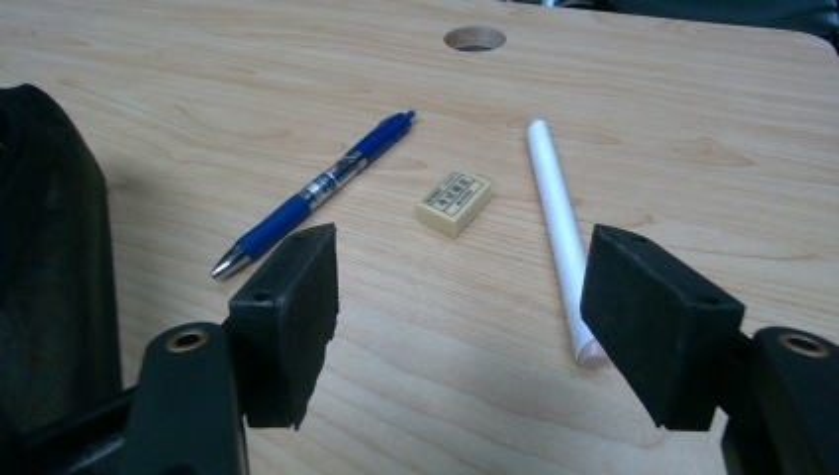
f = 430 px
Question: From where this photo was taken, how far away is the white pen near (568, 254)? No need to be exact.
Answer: The white pen near (568, 254) sits about 18 centimeters away.

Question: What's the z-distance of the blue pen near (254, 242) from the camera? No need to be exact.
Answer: Approximately 19 centimeters.

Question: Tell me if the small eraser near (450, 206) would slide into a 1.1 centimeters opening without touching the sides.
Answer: No

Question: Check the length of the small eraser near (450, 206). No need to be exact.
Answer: About 3 centimeters, I think.

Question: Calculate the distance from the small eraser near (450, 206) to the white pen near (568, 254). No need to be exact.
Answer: Close to 6 centimeters.

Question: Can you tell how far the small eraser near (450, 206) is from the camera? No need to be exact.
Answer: The camera is 20 centimeters from the small eraser near (450, 206).

